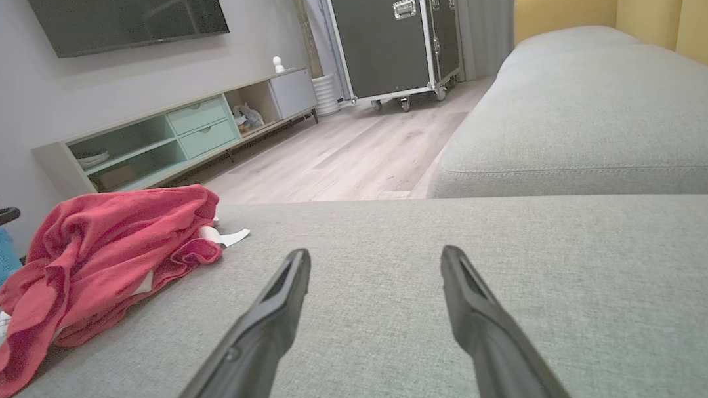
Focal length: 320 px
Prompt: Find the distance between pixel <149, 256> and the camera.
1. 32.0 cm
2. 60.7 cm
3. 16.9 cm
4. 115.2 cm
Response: 1. 32.0 cm

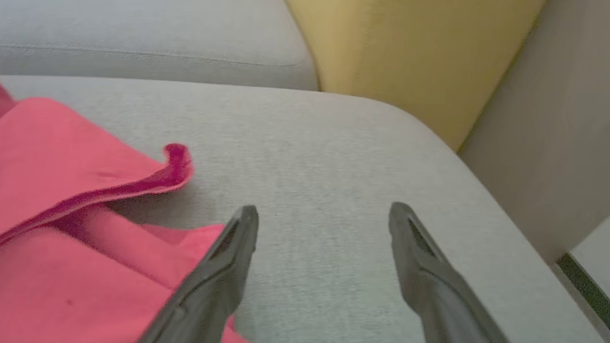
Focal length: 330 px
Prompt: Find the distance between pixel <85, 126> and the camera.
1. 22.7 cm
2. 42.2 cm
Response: 1. 22.7 cm

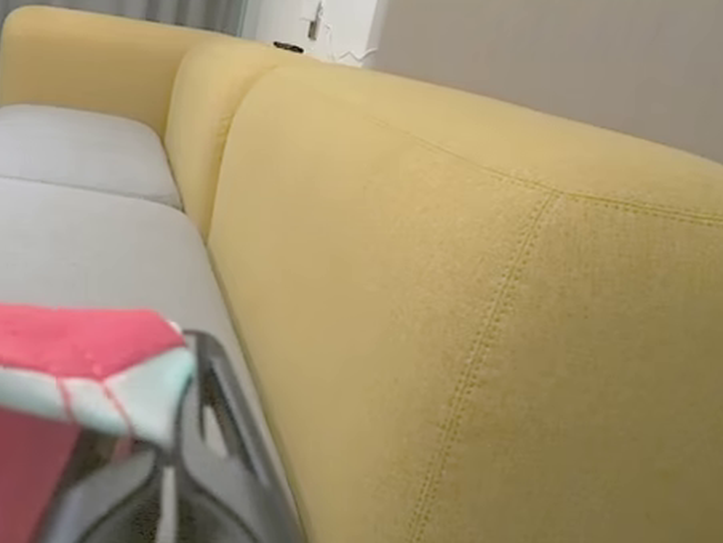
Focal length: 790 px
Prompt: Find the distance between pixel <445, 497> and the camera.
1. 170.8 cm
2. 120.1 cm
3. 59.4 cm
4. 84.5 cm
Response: 3. 59.4 cm

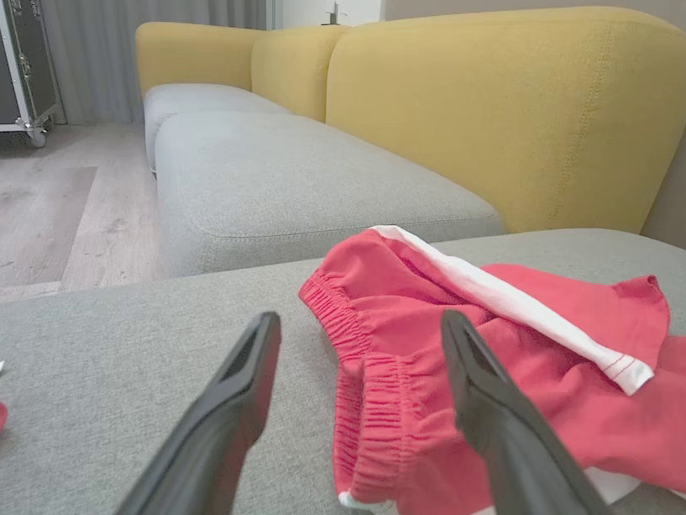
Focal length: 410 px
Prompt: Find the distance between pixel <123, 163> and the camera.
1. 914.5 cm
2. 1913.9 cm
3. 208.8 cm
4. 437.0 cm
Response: 3. 208.8 cm

